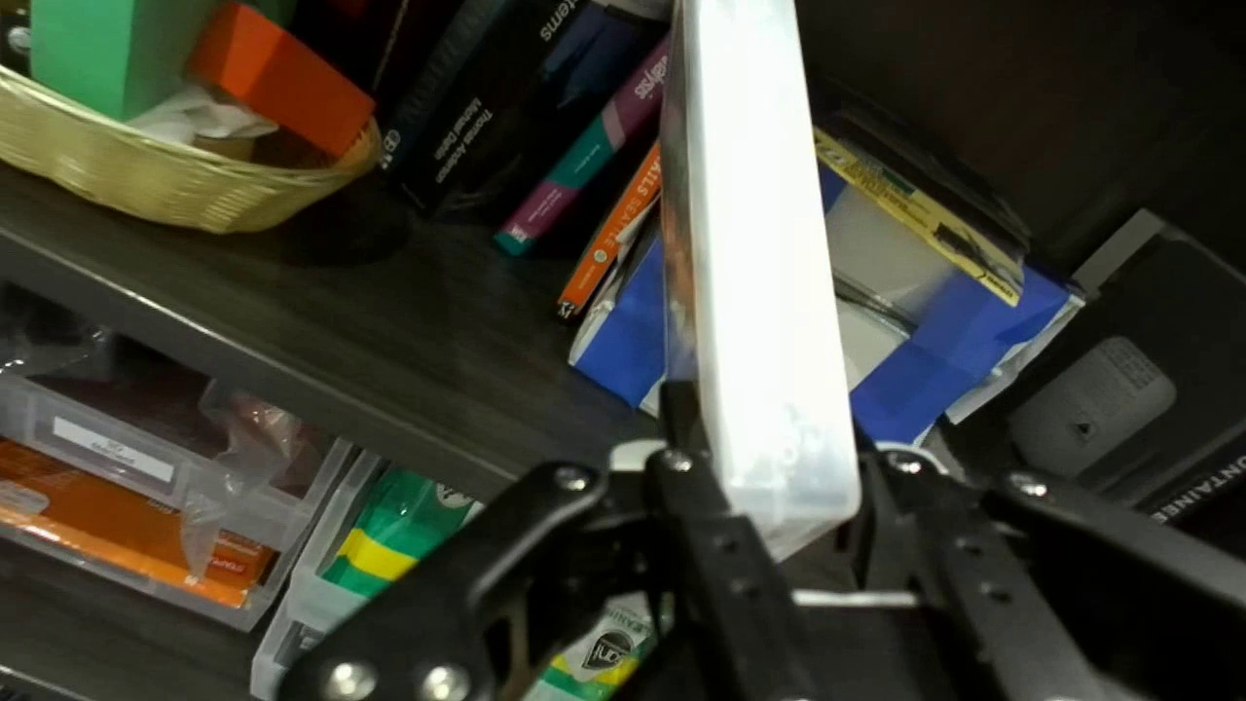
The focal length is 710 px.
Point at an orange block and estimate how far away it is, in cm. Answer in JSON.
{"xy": [253, 59], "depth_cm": 32.5}
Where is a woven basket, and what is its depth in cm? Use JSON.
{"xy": [170, 183], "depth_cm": 31.0}
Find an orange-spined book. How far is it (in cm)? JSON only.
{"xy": [642, 191], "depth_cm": 39.6}
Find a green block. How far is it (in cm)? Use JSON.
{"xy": [110, 45], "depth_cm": 28.7}
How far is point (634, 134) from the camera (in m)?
0.430
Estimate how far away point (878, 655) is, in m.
0.086
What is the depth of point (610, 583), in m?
0.120
